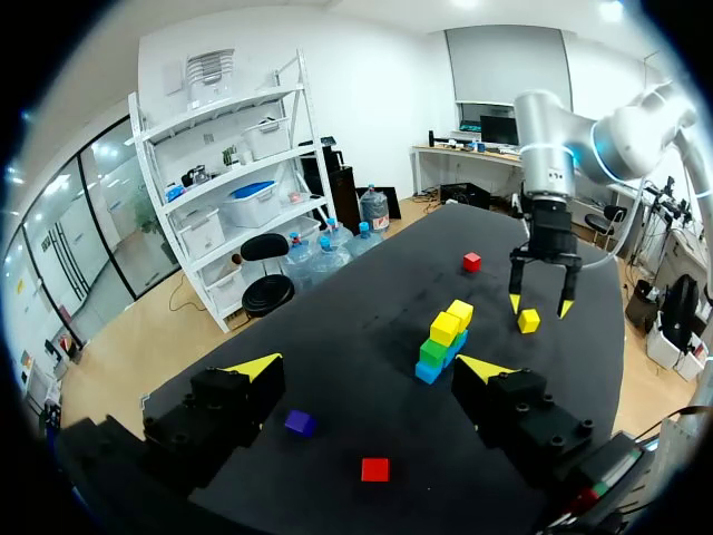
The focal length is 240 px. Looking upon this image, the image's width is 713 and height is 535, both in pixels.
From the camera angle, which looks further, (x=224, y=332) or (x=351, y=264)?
(x=224, y=332)

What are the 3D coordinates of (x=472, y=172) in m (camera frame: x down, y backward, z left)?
(-1.395, -2.824, -1.472)

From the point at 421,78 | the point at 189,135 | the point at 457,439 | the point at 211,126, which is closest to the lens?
the point at 457,439

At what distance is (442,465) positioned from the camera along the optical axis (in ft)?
0.681

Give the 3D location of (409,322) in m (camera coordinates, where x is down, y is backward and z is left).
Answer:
(0.092, -0.416, -0.077)

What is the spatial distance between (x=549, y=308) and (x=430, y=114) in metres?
3.021

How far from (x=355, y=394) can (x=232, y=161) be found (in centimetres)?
148.5

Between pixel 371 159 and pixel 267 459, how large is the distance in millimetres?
2553

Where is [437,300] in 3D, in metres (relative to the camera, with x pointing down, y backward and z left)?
(0.056, -0.449, -0.139)

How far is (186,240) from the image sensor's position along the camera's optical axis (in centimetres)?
106.9

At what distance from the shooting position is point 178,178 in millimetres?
1189

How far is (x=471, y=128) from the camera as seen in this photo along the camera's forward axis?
2632 millimetres

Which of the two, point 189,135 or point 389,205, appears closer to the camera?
point 189,135

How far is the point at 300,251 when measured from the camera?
1.430 m

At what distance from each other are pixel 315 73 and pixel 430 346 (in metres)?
2.299

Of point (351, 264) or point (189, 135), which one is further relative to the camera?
point (189, 135)

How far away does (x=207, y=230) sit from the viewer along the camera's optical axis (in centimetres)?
115.9

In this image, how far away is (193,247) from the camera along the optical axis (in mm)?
1124

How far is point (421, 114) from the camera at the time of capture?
2397mm

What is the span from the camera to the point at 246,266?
55.96 inches

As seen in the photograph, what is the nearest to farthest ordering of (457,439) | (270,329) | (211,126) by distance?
(457,439), (270,329), (211,126)

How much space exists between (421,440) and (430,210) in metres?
2.580

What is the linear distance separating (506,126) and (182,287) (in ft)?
13.652
